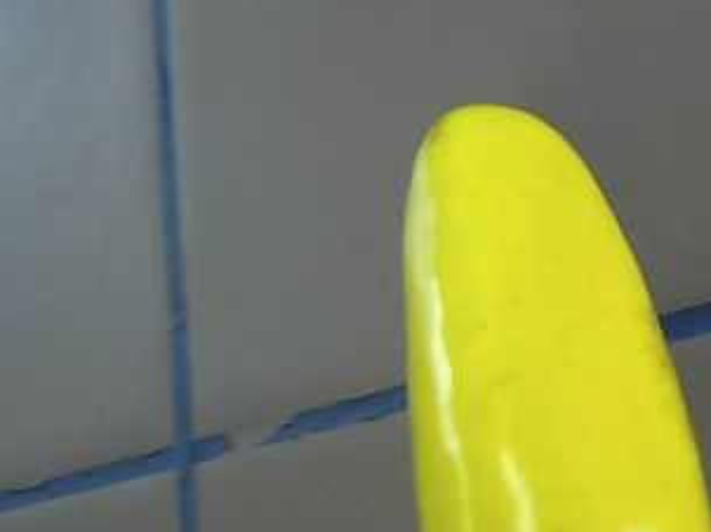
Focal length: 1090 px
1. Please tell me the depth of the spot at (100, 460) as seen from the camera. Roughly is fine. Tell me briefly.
It's roughly 20in from the lens.
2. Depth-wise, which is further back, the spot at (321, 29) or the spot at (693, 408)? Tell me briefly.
The spot at (321, 29).
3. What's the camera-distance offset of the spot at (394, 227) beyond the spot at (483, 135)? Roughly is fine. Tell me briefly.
By about 11in.
